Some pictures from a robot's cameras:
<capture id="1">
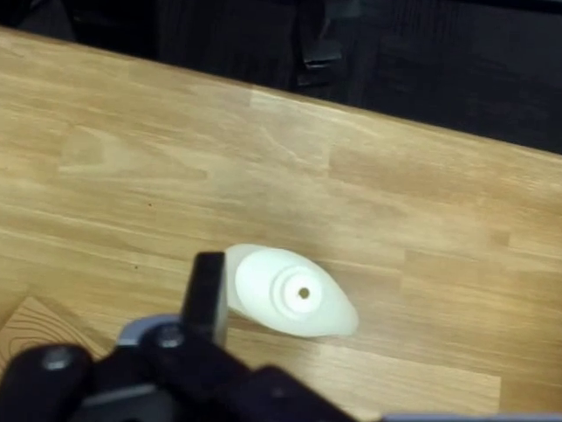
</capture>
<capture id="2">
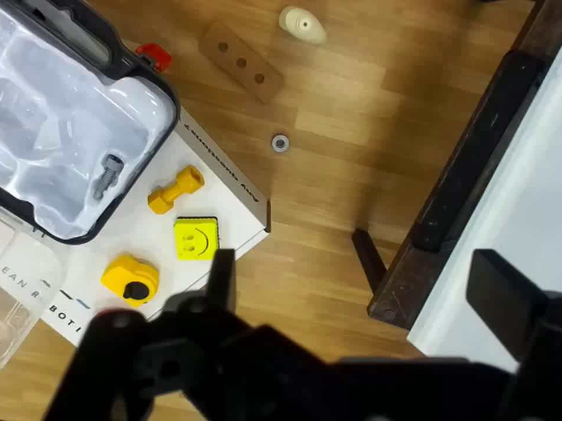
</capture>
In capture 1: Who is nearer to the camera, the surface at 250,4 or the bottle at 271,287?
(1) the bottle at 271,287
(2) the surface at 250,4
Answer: (1) the bottle at 271,287
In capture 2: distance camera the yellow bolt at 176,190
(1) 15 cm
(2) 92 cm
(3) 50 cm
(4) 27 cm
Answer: (3) 50 cm
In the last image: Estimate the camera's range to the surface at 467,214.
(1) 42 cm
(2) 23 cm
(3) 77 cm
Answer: (1) 42 cm
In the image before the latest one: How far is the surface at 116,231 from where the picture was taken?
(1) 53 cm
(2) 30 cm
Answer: (2) 30 cm
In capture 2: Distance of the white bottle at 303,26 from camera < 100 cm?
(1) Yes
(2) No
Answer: (1) Yes
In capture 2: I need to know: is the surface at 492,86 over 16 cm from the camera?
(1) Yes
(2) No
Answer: (1) Yes
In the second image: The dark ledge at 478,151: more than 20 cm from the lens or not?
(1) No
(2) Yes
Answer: (2) Yes
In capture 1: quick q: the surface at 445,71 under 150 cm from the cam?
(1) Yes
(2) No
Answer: (1) Yes
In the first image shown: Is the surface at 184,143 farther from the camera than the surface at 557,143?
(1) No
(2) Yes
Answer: (1) No
